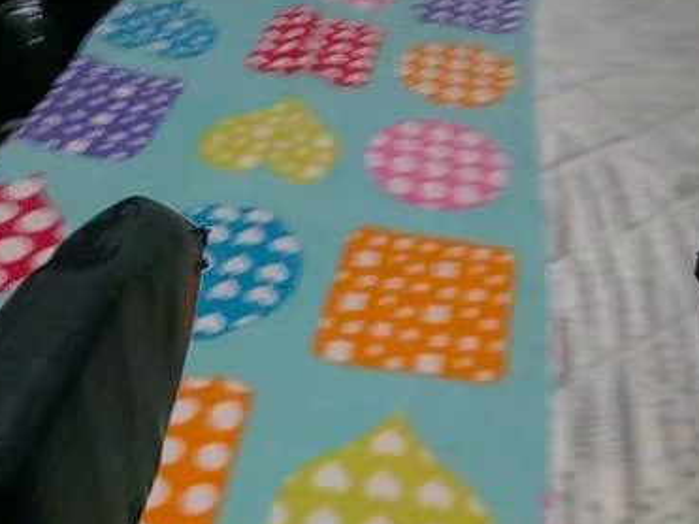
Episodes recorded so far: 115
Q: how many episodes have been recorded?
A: 115 episodes
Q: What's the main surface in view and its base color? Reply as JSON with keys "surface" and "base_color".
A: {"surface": "patterned fabric or mat", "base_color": "teal"}
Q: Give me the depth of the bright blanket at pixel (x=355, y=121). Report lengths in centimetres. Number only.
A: 73.7
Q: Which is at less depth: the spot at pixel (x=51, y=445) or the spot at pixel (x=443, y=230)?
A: spot at pixel (x=51, y=445)
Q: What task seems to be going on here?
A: Unclear, maybe handling the patterned cloth
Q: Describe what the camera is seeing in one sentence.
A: A dark gripper finger is over a teal fabric or mat printed with colorful patterned shapes, with a whitish surface along the right side.
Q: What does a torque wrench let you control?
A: How tightly a fastener is turned
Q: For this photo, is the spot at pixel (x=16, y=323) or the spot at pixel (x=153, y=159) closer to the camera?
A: spot at pixel (x=16, y=323)
